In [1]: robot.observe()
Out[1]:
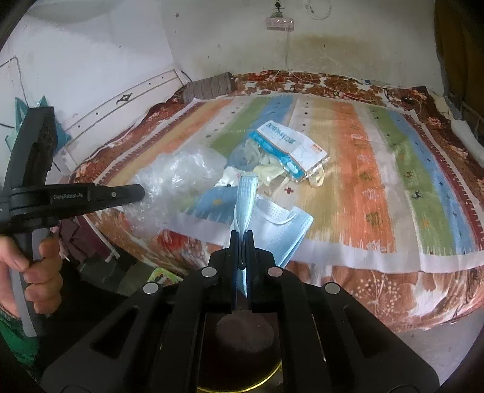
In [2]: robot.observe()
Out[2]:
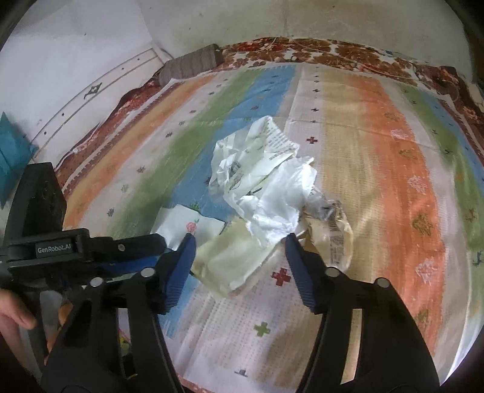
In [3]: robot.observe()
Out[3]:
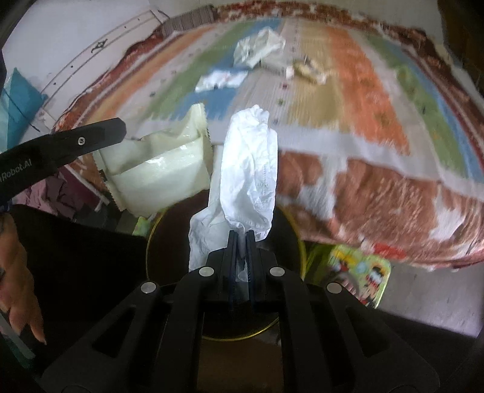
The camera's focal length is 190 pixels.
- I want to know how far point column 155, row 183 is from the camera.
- Point column 155, row 183 is at a depth of 12.4 cm.
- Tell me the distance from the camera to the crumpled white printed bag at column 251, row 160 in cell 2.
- The crumpled white printed bag at column 251, row 160 in cell 2 appears at a camera distance of 23.2 cm.
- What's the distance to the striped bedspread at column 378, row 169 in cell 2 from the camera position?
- Relative to the camera, the striped bedspread at column 378, row 169 in cell 2 sits at a depth of 22.9 cm.
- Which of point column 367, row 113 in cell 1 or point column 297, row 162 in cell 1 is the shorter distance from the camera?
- Checking point column 367, row 113 in cell 1 against point column 297, row 162 in cell 1, the one with less depth is point column 297, row 162 in cell 1.
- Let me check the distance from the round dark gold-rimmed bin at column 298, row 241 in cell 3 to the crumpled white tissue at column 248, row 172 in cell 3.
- The actual distance between the round dark gold-rimmed bin at column 298, row 241 in cell 3 and the crumpled white tissue at column 248, row 172 in cell 3 is close to 15.2 cm.
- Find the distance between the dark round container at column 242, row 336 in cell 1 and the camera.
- In camera coordinates, the dark round container at column 242, row 336 in cell 1 has a depth of 36.4 cm.
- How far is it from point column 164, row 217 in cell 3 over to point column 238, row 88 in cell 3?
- The real-world distance between point column 164, row 217 in cell 3 and point column 238, row 88 in cell 3 is approximately 27.6 cm.
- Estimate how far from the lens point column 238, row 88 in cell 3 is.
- Point column 238, row 88 in cell 3 is at a depth of 32.3 cm.
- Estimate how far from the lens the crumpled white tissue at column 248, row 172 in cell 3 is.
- The picture puts the crumpled white tissue at column 248, row 172 in cell 3 at a depth of 12.7 cm.
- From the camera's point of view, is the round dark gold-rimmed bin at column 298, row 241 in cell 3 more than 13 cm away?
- yes
